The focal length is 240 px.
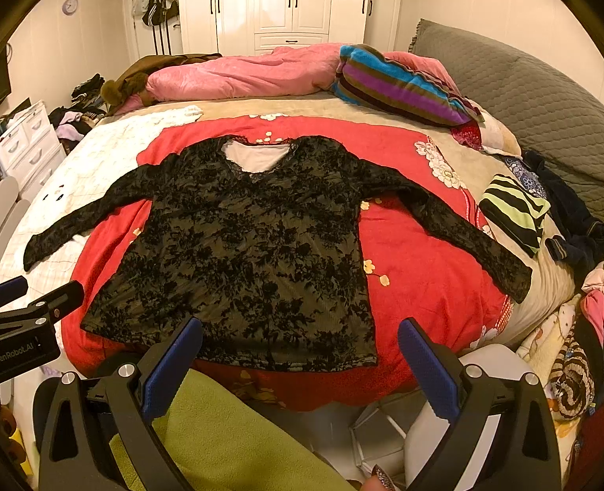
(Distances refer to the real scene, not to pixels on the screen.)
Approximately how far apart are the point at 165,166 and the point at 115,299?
335mm

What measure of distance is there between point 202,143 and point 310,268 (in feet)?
1.408

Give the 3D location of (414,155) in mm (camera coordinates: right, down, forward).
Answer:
(309, -249, 580)

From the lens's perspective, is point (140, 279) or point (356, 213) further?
point (356, 213)

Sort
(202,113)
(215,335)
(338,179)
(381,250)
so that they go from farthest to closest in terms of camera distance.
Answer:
(202,113), (338,179), (381,250), (215,335)

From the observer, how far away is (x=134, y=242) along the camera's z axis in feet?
1.115

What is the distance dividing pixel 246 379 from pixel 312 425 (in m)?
0.477

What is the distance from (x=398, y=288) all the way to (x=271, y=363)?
0.196 m

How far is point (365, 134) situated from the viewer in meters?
0.625

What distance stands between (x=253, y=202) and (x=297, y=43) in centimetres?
258.7

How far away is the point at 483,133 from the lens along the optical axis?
2.258 ft

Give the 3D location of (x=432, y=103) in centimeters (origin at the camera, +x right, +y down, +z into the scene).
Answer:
(48.4, -52.9, 68.5)

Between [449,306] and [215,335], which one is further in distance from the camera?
[449,306]

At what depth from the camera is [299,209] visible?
0.389m

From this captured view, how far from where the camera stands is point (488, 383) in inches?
2.09

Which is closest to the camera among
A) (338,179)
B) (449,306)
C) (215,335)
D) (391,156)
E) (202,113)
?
(215,335)

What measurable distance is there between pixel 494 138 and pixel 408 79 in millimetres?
436

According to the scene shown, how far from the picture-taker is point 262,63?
0.797 meters

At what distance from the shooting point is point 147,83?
78.5 cm

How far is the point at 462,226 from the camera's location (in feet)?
1.256

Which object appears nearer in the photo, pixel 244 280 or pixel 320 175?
pixel 244 280

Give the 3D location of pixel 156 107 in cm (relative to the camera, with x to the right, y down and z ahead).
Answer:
(-67.4, -64.7, 83.4)

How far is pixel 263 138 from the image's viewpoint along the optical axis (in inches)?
22.82
